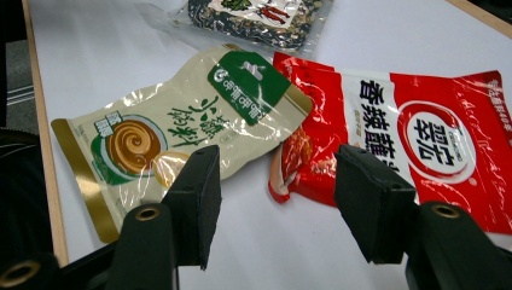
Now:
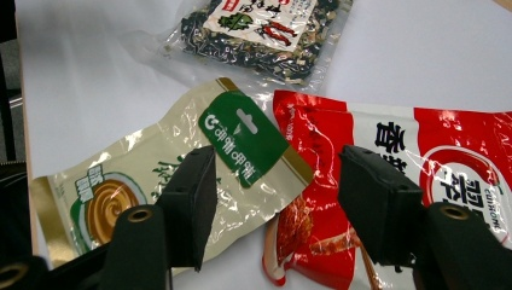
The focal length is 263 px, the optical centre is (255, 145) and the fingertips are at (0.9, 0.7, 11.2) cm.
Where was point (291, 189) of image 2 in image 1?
[292, 121]
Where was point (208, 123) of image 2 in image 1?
[216, 77]
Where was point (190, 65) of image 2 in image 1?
[197, 35]
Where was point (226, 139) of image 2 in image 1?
[234, 88]
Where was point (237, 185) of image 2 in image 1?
[245, 123]
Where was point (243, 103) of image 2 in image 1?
[249, 56]
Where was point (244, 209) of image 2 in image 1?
[251, 141]
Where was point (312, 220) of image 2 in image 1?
[311, 146]
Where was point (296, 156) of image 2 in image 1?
[297, 91]
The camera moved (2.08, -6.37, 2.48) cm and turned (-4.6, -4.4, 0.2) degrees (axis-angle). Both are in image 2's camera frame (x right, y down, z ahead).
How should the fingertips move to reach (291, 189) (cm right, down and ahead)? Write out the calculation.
In image 1: (292, 121)
Lens distortion: small
With the camera's turn undone = (292, 121) rotated by (4.6, 4.4, -0.2) degrees = (313, 99)
Parallax in y = 99 − 189 = -90 px
Pixels from centre = 99 − 145 = -46 px
Depth = (focal length × move down − pixels from centre × move ahead) ÷ parallax = (263 × (-6.37) − (-46) × 2.48) ÷ (-90) = (-1675.31 − (-114.08)) ÷ (-90) = -1561.23 ÷ (-90) = 17.3 cm
Right of the camera = (x − centre x) × depth ÷ focal length = (291 − 255) × 17.3 ÷ 263 = 2.4 cm
Down from the camera = (y − centre y) × depth ÷ focal length = (189 − 145) × 17.3 ÷ 263 = 2.9 cm
From the fingertips = (right, down, depth) − fingertips = (2.4, 2.9, 17.3) − (0.9, 0.7, 11.2) = (1.5, 2.2, 6.1) cm
Between the fingers? no
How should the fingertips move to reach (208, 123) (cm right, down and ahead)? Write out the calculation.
In image 1: (216, 77)
Lens distortion: small
With the camera's turn undone = (216, 77) rotated by (4.6, 4.4, -0.2) degrees = (235, 55)
Parallax in y = 55 − 123 = -68 px
Pixels from centre = 55 − 145 = -90 px
Depth = (focal length × move down − pixels from centre × move ahead) ÷ parallax = (263 × (-6.37) − (-90) × 2.48) ÷ (-68) = (-1675.31 − (-223.2)) ÷ (-68) = -1452.11 ÷ (-68) = 21.4 cm
Right of the camera = (x − centre x) × depth ÷ focal length = (208 − 255) × 21.4 ÷ 263 = -3.8 cm
Down from the camera = (y − centre y) × depth ÷ focal length = (123 − 145) × 21.4 ÷ 263 = -1.8 cm
From the fingertips = (right, down, depth) − fingertips = (-3.8, -1.8, 21.4) − (0.9, 0.7, 11.2) = (-4.7, -2.5, 10.2) cm
Between the fingers? no
